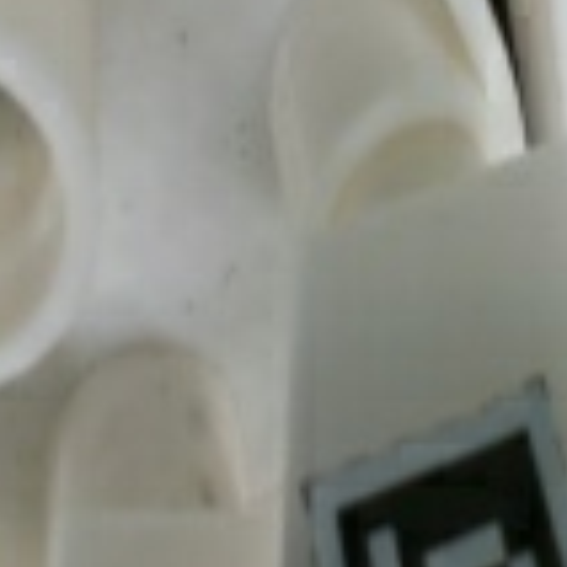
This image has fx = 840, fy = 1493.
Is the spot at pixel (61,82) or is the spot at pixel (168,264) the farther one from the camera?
the spot at pixel (168,264)

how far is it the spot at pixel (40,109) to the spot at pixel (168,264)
about 4.3 centimeters

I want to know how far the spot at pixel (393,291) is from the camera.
about 8.4 centimeters

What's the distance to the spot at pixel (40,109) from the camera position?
about 9.9 centimeters

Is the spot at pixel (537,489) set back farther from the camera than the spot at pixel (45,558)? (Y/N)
N

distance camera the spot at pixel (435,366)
about 8.0 centimeters

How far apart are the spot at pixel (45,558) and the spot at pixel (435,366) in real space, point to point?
about 9.3 centimeters

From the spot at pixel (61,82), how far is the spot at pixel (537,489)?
about 5.9 centimeters

